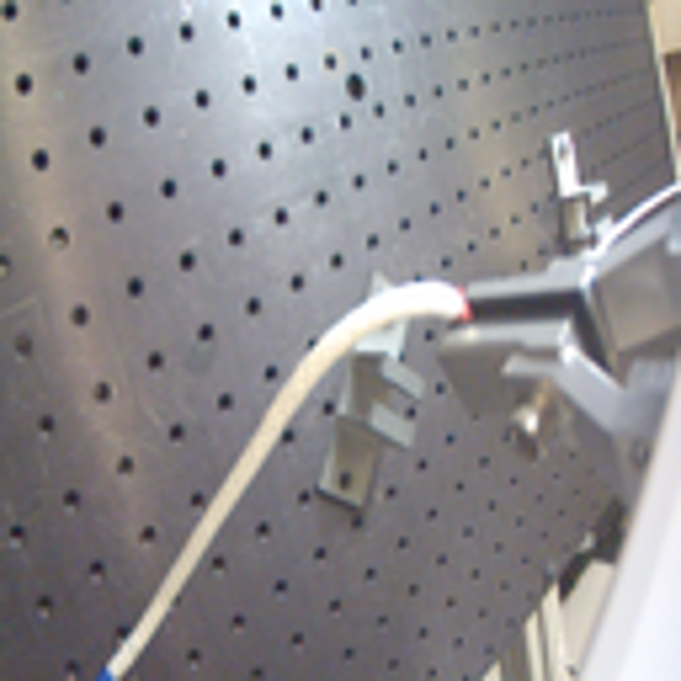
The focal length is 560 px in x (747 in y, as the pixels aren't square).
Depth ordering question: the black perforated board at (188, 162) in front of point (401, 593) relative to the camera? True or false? true
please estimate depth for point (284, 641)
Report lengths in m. It's about 0.258 m away.
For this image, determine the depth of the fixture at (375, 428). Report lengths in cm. I'd estimate 25.7 cm.
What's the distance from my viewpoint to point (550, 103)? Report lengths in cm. 39.5 cm from the camera.
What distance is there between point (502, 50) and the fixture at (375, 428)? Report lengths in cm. About 22.8 cm apart.
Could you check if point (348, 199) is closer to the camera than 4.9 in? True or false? false
